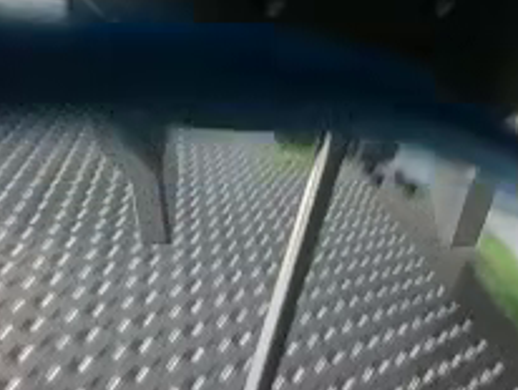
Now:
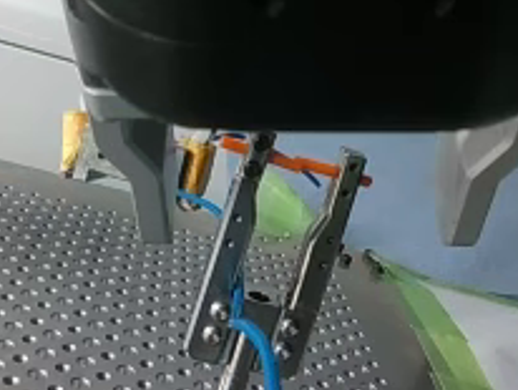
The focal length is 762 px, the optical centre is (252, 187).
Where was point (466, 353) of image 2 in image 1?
[508, 257]
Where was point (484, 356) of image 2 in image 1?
out of view
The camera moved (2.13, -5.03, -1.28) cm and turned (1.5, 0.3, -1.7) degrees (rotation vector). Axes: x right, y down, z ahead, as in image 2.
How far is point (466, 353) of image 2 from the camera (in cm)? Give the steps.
Same point in image 1: (508, 257)
Lens distortion: small
Without the rotation = (508, 257) rotated by (-1.5, -0.3, 1.7) degrees = (502, 285)
Shift in y = 285 − 353 = -68 px
Pixels from centre = 285 − 187 = 98 px
Depth = (focal length × move down − pixels from centre × move ahead) / shift = (762 × (-5.03) − 98 × (-1.28)) / (-68) = (-3832.86 − (-125.44)) / (-68) = -3707.42 / (-68) = 54.5 cm
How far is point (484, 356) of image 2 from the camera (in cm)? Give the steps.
Same point in image 1: out of view, so can't triangulate
Depth ≈ 54.4 cm
